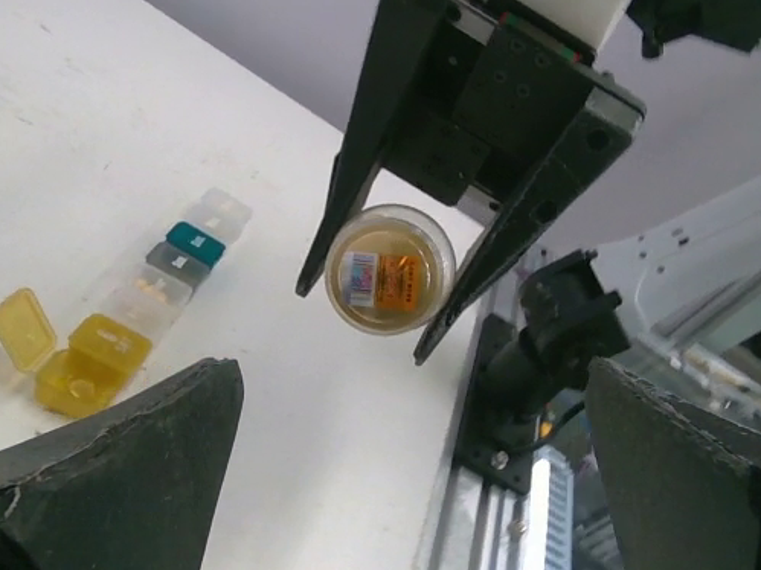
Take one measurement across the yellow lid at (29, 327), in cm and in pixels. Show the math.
Real size ≈ 2.7 cm
Edge pixels: (1, 344), (46, 318)
Apparent size = sqrt((46 - 1)^2 + (344 - 318)^2) = 52 px
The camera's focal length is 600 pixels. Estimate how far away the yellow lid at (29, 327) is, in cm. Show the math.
Depth = focal length * real size / apparent size = 600 * 2.7 / 52 = 31.2 cm
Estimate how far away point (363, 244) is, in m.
0.20
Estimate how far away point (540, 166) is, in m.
0.22
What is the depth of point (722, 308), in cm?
72.7
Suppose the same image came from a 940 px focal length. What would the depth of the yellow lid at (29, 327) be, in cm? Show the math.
Depth = focal length * real size / apparent size = 940 * 2.7 / 52 = 48.8 cm
